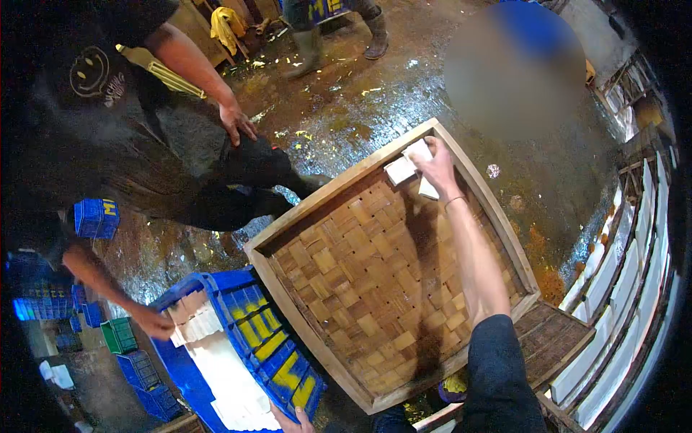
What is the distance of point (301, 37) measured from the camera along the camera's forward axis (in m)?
1.24

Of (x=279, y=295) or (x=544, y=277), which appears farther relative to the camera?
(x=544, y=277)

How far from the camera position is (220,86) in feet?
1.23

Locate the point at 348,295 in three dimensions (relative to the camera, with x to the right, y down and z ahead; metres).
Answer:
(0.009, 0.188, 0.526)

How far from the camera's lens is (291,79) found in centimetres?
124.0

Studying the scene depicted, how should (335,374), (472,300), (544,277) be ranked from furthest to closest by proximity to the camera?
1. (544,277)
2. (335,374)
3. (472,300)

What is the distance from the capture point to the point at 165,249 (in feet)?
3.99

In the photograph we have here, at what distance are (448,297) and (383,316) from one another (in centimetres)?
17.2

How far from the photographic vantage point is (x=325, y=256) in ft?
1.79

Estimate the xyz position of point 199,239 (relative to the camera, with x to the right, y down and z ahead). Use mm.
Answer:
(-936, 131, 1200)

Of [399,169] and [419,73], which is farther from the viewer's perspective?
[419,73]

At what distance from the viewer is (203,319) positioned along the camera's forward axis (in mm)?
439

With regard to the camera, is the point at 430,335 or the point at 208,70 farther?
the point at 430,335

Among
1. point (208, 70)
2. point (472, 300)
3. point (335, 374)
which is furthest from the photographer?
point (335, 374)

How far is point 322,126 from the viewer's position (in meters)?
1.19

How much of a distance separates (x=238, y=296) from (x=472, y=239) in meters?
0.51

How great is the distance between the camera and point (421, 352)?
1.602ft

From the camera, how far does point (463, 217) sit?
35.4cm

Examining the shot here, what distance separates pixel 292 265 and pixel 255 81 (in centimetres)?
141.8

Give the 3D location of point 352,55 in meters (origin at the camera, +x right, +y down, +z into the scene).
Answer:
(0.048, -1.099, 1.210)

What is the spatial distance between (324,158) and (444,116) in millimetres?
748

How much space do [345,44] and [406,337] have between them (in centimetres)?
170.6

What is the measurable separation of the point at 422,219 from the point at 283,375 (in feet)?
1.69
